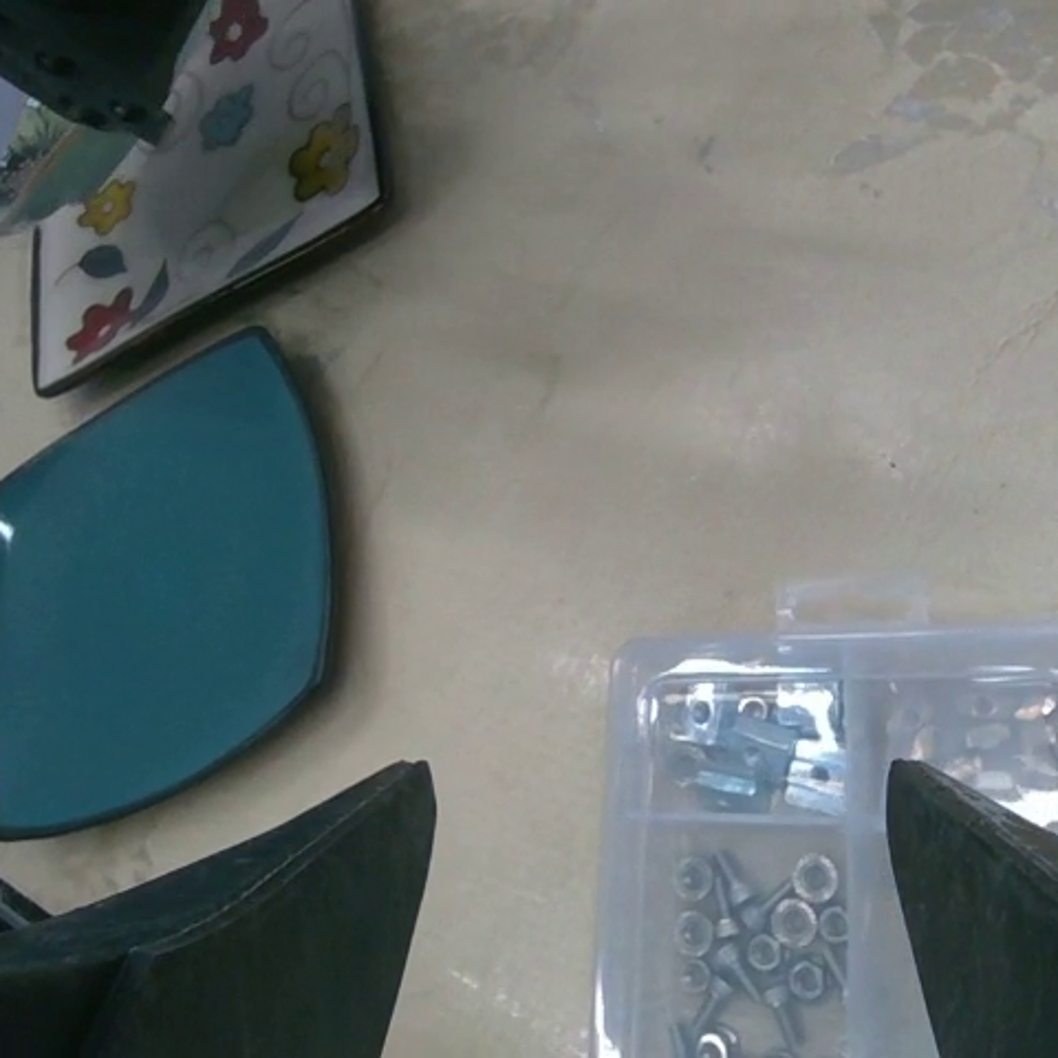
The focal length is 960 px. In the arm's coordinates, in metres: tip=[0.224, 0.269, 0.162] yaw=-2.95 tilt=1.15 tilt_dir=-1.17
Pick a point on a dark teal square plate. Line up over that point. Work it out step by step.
Dark teal square plate: at (159, 527)
Going straight down, the gripper lands at: (860, 835)
Gap right in the image ≈ -0.279 m
Gap up in the image ≈ 0.131 m
Image right, in the arm's axes = (cos(yaw), sin(yaw)) = (cos(-2.95), sin(-2.95)) = (-0.982, -0.190)
Image up, in the arm's axes = (-sin(yaw), cos(yaw)) = (0.190, -0.982)
Move = gap right * image right + gap up * image up = -0.279 * (-0.982, -0.190) + 0.131 * (0.190, -0.982) = (0.299, -0.076) m
New position = tip + move = (0.224, 0.269) + (0.299, -0.076) = (0.523, 0.193) m
Length of the move = sqrt(0.299^2 + (-0.076)^2) = 0.309 m
Lined up before moving (within 0.02 m)? 0.309 >= 0.02, so no
